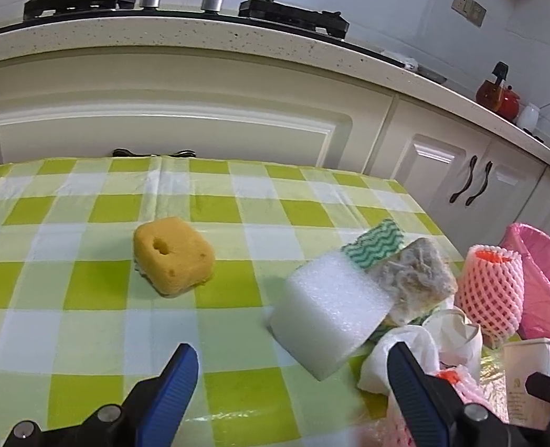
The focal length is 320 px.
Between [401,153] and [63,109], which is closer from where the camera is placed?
[63,109]

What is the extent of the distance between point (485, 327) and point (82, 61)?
59.2cm

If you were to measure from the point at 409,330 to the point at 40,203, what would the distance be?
404mm

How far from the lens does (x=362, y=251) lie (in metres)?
0.26

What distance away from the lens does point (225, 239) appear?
329 millimetres

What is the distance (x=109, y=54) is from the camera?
355 mm

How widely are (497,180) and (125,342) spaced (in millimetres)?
855

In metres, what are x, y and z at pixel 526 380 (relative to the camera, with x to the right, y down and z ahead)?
(0.200, 0.118, 0.176)

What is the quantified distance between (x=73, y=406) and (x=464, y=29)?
4.890 feet

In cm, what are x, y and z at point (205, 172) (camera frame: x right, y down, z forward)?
(-9.5, -7.1, 43.5)

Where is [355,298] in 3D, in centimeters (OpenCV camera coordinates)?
(5.3, 4.9, 20.5)

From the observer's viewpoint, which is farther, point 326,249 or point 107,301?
point 326,249

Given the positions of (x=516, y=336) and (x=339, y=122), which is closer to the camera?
(x=516, y=336)

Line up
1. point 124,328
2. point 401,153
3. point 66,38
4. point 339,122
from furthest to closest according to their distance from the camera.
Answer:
point 401,153 → point 339,122 → point 66,38 → point 124,328

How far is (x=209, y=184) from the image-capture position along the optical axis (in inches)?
16.19

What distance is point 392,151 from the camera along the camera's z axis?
57.2 centimetres

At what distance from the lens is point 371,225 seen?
419 millimetres

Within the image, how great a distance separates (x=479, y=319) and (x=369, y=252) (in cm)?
15.3

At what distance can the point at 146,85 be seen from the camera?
40.4 centimetres

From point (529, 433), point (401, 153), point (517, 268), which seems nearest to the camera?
point (529, 433)

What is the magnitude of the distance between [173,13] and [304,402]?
507mm

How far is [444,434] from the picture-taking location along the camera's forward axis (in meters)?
0.06

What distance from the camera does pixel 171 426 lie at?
8.1 cm
